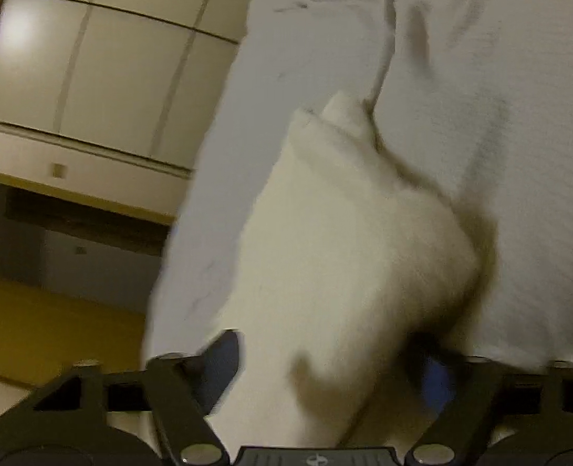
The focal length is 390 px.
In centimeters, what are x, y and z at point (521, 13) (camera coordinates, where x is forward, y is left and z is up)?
(12.3, -9.6, 9.4)

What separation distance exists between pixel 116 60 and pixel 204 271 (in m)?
1.54

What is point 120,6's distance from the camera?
1.55m

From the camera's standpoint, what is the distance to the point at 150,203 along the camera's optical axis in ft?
6.17

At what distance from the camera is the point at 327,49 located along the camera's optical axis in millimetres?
335

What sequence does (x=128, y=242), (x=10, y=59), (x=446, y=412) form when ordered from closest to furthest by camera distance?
(x=446, y=412) → (x=10, y=59) → (x=128, y=242)

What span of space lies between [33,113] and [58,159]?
308mm

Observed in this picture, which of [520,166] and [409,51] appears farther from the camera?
[409,51]

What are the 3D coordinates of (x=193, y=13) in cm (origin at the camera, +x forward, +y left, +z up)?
(165.3, 46.4, 106.1)

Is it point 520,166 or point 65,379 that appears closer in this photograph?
point 65,379

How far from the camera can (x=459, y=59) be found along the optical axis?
161mm

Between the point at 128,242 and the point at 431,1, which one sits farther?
the point at 128,242

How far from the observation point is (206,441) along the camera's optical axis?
6.2 cm

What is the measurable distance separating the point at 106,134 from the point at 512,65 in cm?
198.9

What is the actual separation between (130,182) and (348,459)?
6.401 feet

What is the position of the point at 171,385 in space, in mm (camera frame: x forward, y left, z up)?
(82, 27, -34)

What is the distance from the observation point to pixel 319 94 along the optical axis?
0.32 metres

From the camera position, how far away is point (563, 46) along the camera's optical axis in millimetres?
102

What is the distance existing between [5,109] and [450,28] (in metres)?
2.20

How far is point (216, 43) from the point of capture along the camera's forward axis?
1732mm

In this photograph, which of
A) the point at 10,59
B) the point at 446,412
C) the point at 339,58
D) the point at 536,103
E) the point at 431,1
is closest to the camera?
the point at 446,412

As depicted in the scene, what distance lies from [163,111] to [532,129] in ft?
6.34

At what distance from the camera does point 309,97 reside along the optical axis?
1.133ft
